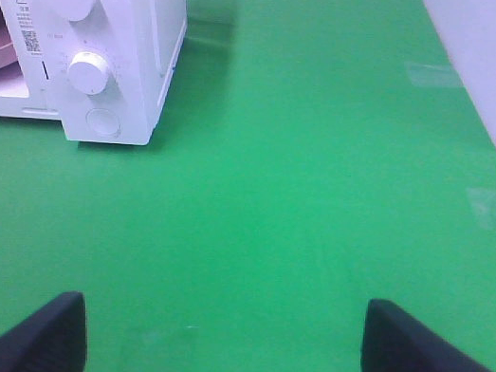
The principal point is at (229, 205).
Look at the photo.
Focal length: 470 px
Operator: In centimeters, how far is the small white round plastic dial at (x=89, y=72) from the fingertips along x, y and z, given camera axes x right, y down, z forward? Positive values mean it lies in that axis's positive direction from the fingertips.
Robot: -12.9, -15.2, 31.7
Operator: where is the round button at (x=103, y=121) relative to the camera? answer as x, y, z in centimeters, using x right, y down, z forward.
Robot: -13.1, -8.6, 49.3
